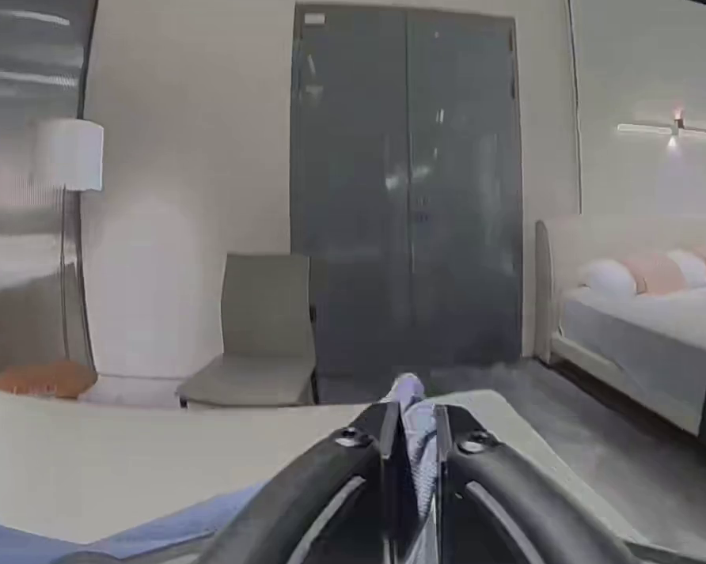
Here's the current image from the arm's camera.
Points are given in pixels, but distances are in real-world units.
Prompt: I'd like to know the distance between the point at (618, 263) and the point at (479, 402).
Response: 170.5cm or so.

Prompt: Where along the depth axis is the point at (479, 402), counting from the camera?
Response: I'd estimate 112.5cm.

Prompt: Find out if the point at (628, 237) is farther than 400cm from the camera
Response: No.

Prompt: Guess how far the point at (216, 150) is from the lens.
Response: 251.8cm or so.

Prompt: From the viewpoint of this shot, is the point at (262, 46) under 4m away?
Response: Yes.

